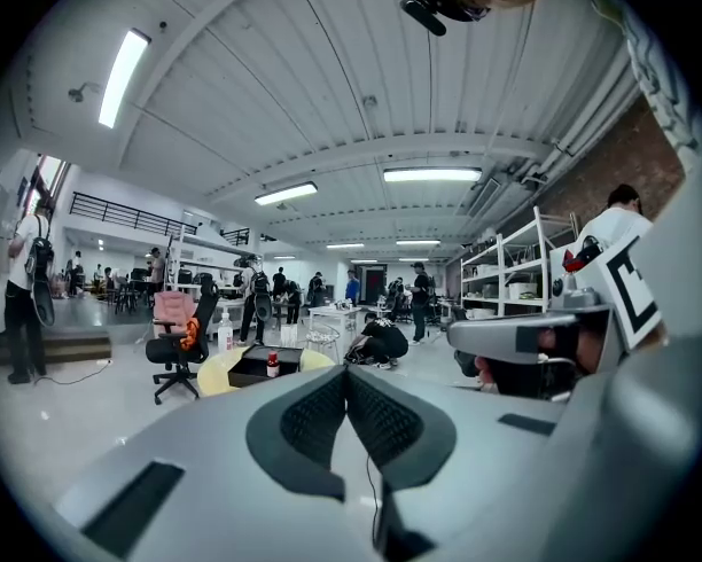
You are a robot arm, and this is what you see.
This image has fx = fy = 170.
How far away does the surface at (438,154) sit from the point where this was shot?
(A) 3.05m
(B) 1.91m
(B) 1.91m
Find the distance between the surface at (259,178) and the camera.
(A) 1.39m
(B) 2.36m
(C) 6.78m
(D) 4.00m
(B) 2.36m
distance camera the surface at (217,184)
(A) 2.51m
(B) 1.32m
(A) 2.51m
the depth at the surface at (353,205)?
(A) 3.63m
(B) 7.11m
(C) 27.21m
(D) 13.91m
(A) 3.63m
